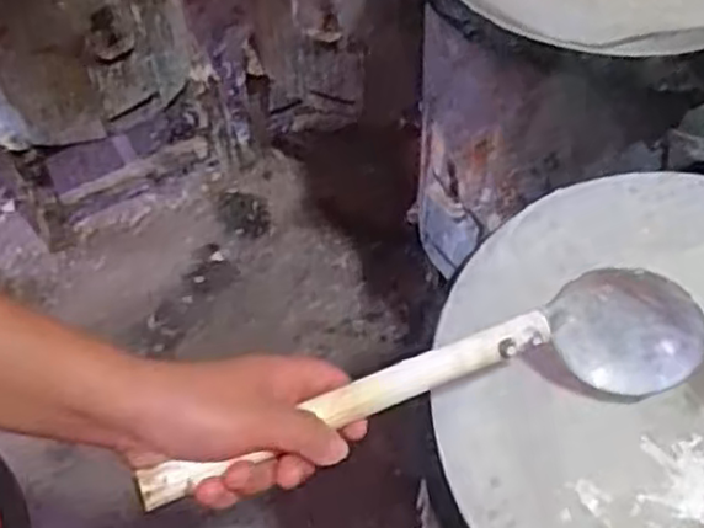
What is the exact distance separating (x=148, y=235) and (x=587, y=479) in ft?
4.05

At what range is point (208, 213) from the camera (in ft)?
5.40

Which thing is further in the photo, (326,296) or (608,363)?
(326,296)

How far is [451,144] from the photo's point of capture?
100.2 cm

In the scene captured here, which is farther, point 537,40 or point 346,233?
point 346,233

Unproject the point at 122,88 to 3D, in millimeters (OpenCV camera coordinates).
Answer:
(-353, -274, 1320)

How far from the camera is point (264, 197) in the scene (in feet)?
5.46

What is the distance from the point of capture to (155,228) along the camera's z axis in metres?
1.66

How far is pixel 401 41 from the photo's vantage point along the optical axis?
3.869 feet

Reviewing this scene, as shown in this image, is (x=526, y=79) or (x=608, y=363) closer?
(x=608, y=363)

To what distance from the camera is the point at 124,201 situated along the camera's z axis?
1640 millimetres

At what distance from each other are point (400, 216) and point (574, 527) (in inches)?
40.21

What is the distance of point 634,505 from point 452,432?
121 mm

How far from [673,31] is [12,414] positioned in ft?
2.10

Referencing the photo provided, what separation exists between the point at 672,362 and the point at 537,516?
129 millimetres

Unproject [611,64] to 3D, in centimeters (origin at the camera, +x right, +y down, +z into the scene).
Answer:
(23.7, -18.3, 76.2)

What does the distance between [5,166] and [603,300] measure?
1690 millimetres

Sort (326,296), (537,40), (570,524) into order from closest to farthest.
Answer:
1. (570,524)
2. (537,40)
3. (326,296)

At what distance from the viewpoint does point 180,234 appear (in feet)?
5.34

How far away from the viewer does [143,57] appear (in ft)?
4.22

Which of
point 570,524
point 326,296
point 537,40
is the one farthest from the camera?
point 326,296

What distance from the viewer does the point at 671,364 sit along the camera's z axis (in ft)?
1.82

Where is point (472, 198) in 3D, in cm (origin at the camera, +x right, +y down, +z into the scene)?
(14.4, -8.1, 102.3)
